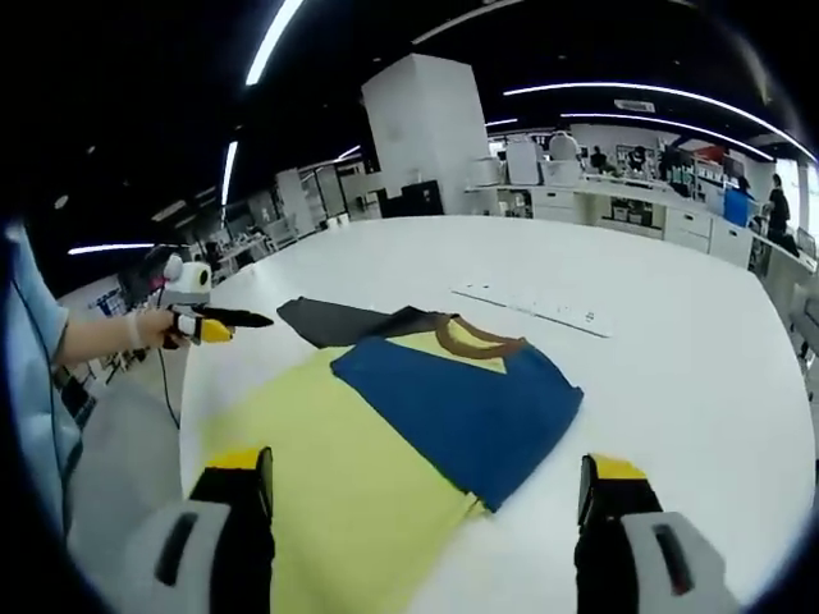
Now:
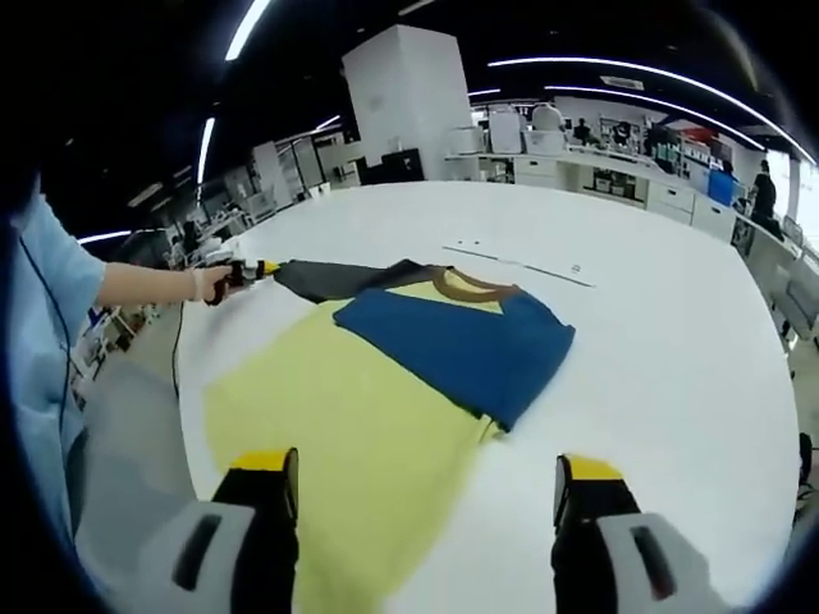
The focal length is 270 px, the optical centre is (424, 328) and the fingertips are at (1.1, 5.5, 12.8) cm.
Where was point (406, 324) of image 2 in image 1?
[402, 380]
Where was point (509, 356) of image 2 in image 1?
[507, 424]
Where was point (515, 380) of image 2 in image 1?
[509, 453]
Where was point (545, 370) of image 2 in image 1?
[546, 440]
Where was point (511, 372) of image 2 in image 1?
[506, 444]
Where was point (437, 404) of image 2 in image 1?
[423, 474]
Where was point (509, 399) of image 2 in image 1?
[501, 474]
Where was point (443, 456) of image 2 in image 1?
[423, 529]
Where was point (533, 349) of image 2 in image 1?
[535, 415]
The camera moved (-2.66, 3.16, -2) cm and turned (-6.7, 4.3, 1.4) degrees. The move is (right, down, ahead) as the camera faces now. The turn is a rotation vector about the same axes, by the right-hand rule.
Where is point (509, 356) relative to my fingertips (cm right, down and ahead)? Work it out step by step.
In image 1: (507, 424)
Lens distortion: too large to triangulate
Depth by eye ≈ 27.1 cm
Right of the camera ≈ 8.9 cm
Down from the camera ≈ 2.9 cm
Offset = (right, down, depth) − fingertips = (8.9, 2.9, 27.1) − (1.1, 5.5, 12.8) = (7.8, -2.6, 14.3) cm
Between the fingers? no
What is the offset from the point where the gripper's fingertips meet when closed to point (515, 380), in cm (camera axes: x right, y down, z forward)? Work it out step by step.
In image 1: (509, 453)
Lens distortion: too large to triangulate
Depth by eye ≈ 24.4 cm
Right of the camera ≈ 8.7 cm
Down from the camera ≈ 5.0 cm
Offset = (right, down, depth) − fingertips = (8.7, 5.0, 24.4) − (1.1, 5.5, 12.8) = (7.6, -0.5, 11.6) cm
Between the fingers? no
